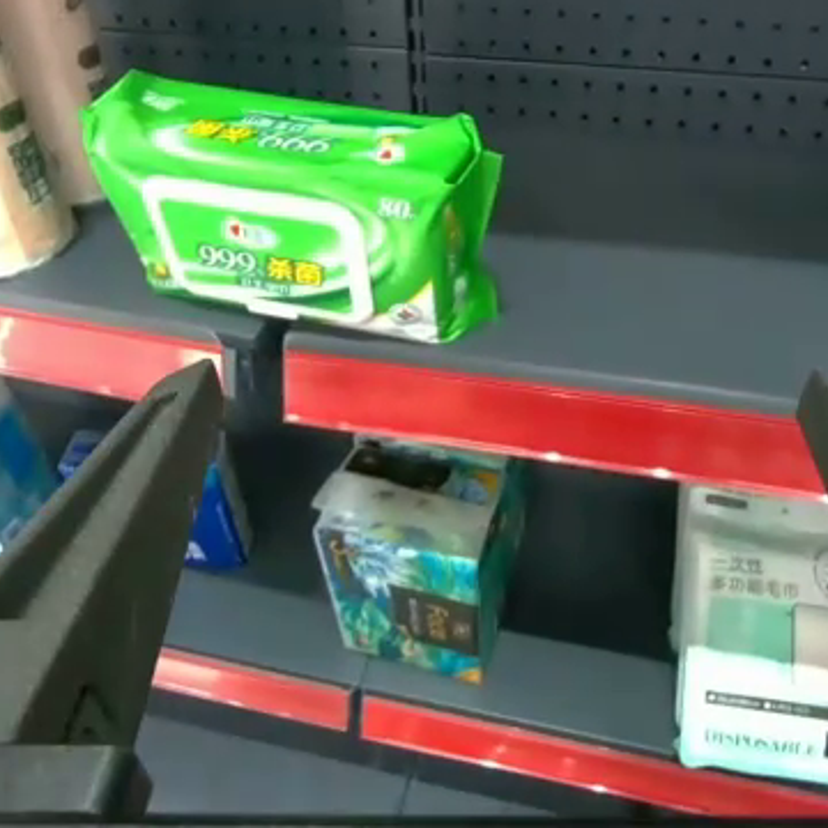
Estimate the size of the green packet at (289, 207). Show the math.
Real size ≈ 19.0 cm
Edge pixels: (102, 182), (485, 234)
Size in pixels = √((485 - 102)² + (234 - 182)²) = 387 px
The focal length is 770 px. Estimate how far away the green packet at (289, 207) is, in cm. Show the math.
Depth = focal length × real size / size in pixels = 770 × 19.0 / 387 = 37.8 cm
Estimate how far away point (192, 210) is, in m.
0.37
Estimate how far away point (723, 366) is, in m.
0.38
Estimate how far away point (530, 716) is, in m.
0.66
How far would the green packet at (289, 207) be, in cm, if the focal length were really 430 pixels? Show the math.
Depth = focal length × real size / size in pixels = 430 × 19.0 / 387 = 21.1 cm
